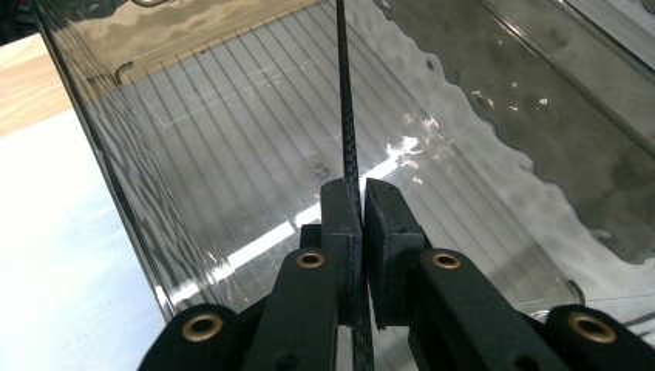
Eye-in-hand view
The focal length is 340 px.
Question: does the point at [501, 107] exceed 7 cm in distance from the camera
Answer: Yes

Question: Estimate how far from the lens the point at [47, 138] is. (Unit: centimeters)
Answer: 18.8 cm

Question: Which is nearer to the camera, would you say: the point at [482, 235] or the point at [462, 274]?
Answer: The point at [462, 274]

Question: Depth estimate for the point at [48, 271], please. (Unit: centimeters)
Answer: 16.2 cm

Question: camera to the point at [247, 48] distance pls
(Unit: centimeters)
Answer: 21.7 cm

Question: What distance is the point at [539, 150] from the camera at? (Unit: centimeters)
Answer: 14.7 cm

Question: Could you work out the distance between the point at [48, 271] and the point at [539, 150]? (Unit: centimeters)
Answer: 23.7 cm

